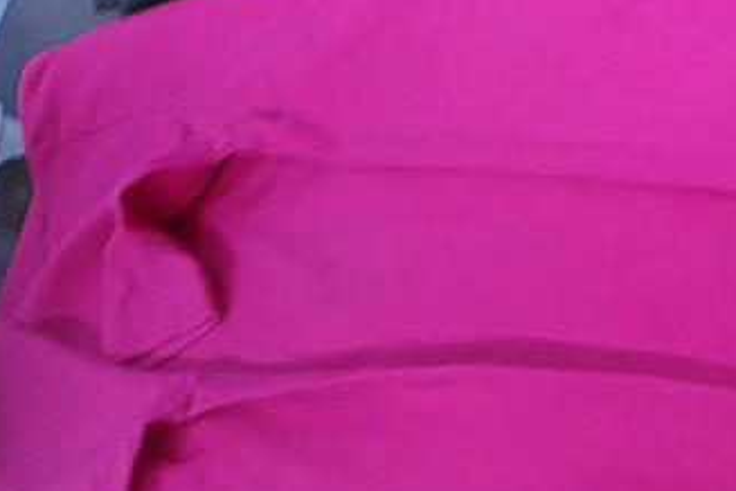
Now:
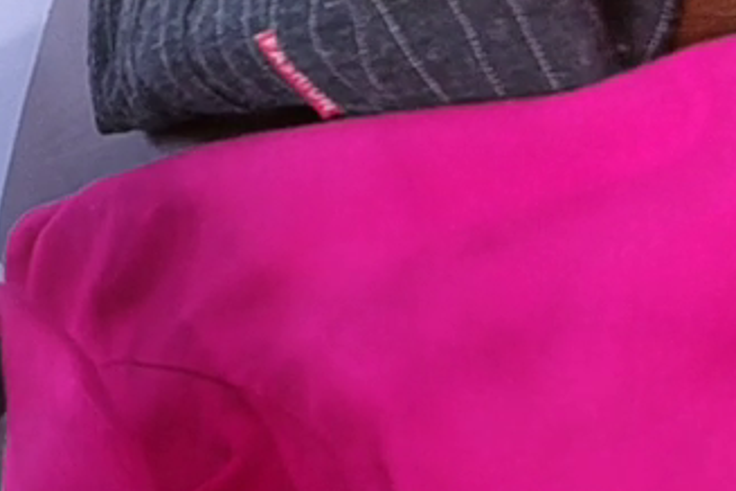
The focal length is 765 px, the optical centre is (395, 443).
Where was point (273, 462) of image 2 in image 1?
[200, 126]
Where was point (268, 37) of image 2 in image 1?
out of view
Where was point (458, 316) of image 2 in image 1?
[292, 32]
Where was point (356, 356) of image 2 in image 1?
[248, 61]
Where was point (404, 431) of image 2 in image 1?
[265, 78]
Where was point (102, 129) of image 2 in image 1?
[98, 6]
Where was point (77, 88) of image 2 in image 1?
out of view
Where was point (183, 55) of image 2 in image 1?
out of view
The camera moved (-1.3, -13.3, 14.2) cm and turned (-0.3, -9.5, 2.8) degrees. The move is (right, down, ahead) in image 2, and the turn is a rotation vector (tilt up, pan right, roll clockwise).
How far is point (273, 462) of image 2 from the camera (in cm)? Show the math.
Same point in image 1: (200, 126)
Lens distortion: too large to triangulate
Depth by eye ~ 15.6 cm
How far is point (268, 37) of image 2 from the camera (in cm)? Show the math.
Same point in image 1: out of view, so can't triangulate
Depth by eye ~ 12.9 cm
